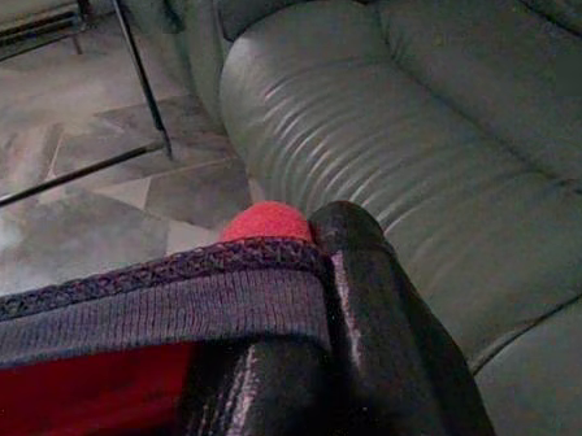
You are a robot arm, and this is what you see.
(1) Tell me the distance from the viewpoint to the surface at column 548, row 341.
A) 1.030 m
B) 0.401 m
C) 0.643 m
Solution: B
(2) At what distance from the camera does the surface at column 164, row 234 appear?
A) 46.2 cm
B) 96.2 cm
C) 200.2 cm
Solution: B
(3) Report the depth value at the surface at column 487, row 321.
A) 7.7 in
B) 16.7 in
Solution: B
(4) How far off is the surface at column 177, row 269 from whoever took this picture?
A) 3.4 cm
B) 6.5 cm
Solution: B
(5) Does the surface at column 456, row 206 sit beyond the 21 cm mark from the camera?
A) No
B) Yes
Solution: B
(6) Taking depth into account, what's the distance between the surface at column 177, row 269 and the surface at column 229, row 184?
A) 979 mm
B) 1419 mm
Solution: A
